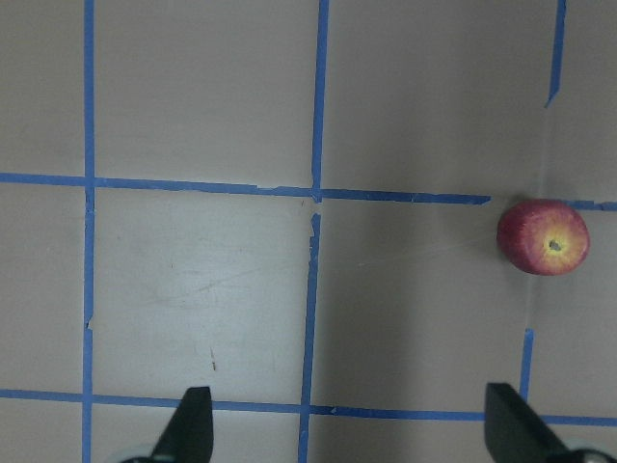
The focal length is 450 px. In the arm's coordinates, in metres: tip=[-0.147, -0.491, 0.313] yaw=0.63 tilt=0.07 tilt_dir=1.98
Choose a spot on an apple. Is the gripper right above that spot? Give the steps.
Apple: at (543, 235)
Going straight down, the gripper lands at: (321, 272)
Offset right in the image ≈ 0.204 m
Offset up in the image ≈ 0.038 m
Image right, in the arm's axes = (cos(yaw), sin(yaw)) = (cos(0.63), sin(0.63)) = (0.808, 0.589)
Image up, in the arm's axes = (-sin(yaw), cos(yaw)) = (-0.589, 0.808)
Move = offset right × image right + offset up × image up = 0.204 × (0.808, 0.589) + 0.038 × (-0.589, 0.808) = (0.142, 0.151) m
New position = tip + move = (-0.147, -0.491) + (0.142, 0.151) = (-0.005, -0.340) m
Length of the move = √(0.142² + 0.151²) = 0.207 m
Lined up (within 0.02 m)? 0.207 ≥ 0.02, so no
